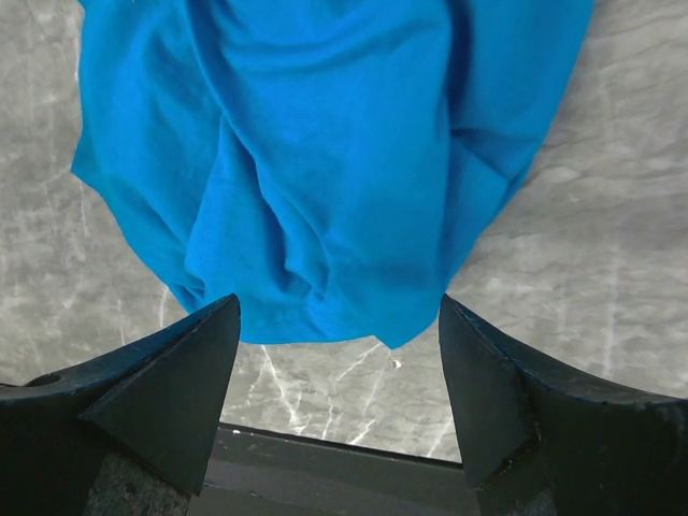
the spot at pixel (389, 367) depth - 26 cm.
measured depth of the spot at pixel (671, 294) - 20 cm.
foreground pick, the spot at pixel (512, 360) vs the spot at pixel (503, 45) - The spot at pixel (512, 360).
